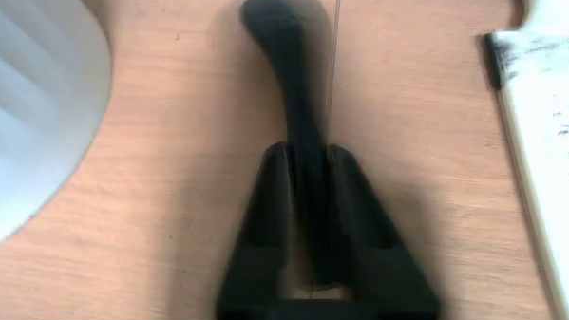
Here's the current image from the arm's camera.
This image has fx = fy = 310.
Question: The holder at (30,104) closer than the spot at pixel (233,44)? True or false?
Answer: True

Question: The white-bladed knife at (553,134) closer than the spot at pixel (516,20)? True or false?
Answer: True

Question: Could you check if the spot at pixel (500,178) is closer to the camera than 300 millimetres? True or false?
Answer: True

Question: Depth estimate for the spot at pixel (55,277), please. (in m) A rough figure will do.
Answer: Roughly 0.14 metres.

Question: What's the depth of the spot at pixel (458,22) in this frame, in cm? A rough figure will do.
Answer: Looks like 16 centimetres.

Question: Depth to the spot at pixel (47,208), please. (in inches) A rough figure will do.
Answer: Around 6 inches.

